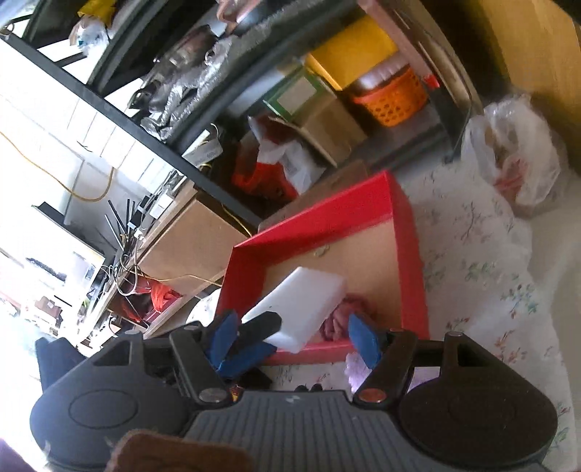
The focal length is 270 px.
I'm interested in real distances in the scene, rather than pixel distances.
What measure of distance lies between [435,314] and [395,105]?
0.562 m

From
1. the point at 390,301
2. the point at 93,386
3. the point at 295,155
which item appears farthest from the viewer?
the point at 295,155

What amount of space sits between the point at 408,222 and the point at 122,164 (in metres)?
1.048

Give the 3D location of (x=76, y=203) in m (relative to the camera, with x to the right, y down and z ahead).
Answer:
(-1.053, -0.238, 0.992)

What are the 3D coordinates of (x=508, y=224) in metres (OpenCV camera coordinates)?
(0.223, -0.028, 0.212)

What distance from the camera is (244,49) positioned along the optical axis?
39.1cm

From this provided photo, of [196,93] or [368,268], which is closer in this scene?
[368,268]

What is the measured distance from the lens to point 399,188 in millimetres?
294

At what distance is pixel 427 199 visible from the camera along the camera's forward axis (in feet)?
1.000

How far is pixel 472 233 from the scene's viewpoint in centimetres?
24.1

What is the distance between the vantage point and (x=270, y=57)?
41.5 centimetres

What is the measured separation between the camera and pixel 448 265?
24.8 cm

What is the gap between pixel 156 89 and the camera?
16.68 inches

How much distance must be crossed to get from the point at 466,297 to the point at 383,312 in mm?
92

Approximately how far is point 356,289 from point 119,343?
0.283 m

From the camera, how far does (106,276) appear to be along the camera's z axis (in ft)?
3.725

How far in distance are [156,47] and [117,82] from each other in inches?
8.17

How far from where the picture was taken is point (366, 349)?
0.099 metres

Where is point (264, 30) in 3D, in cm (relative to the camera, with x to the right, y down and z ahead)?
(-5.1, -39.9, 36.4)

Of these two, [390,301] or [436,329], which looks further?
[390,301]

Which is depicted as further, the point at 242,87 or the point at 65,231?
the point at 65,231

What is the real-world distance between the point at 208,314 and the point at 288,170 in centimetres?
41.8

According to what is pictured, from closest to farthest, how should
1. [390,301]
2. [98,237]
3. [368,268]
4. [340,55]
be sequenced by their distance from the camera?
[390,301] < [368,268] < [340,55] < [98,237]
